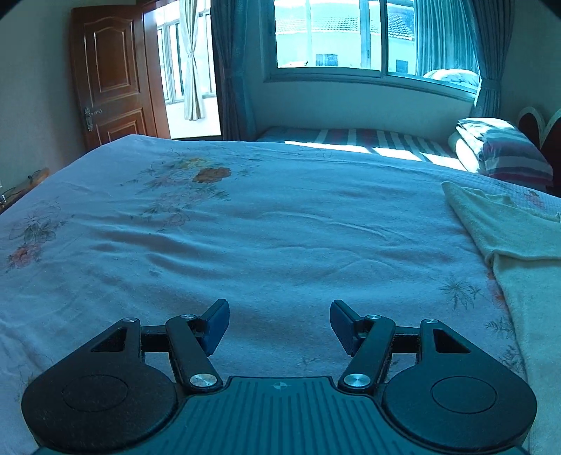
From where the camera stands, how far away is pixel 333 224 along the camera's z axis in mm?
279

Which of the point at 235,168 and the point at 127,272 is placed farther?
the point at 235,168

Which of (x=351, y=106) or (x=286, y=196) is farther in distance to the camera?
(x=351, y=106)

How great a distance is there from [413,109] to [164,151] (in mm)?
1721

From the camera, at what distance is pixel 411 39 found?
1.76 metres

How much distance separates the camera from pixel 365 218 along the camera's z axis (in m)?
0.28

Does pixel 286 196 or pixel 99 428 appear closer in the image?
pixel 99 428

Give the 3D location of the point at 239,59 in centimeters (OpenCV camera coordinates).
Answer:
(-29.9, -128.6, 148.5)

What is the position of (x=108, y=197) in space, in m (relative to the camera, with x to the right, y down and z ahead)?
(-0.280, -0.074, 0.351)

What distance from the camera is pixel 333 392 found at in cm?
5.8

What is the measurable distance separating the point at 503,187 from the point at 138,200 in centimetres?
64.0

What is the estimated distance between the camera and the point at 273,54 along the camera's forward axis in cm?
158.0

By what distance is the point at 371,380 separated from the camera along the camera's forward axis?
0.202 ft

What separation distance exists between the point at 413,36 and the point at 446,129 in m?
1.23

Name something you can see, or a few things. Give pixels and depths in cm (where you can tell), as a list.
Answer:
- bare floral bedsheet [245, 238]: 26.5 cm
- wooden door [109, 81]: 144.7 cm
- window [351, 35]
- cream knitted garment [508, 245]

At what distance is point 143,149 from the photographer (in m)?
0.53

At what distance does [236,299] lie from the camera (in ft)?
0.66

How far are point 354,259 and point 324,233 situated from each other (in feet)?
0.15
